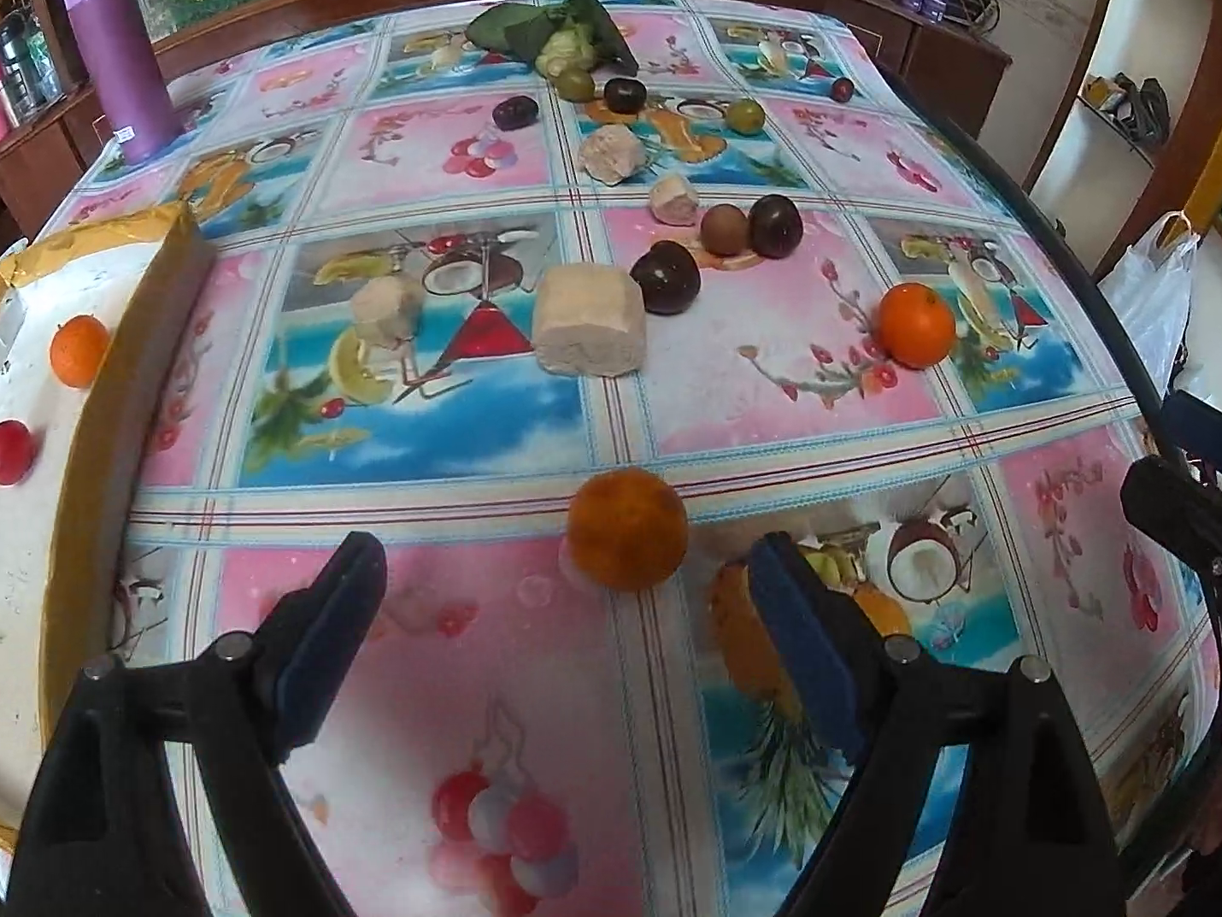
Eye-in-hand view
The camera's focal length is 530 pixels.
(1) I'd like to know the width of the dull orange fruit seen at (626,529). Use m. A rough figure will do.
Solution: roughly 0.03 m
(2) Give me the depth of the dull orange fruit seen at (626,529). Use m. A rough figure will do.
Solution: roughly 0.13 m
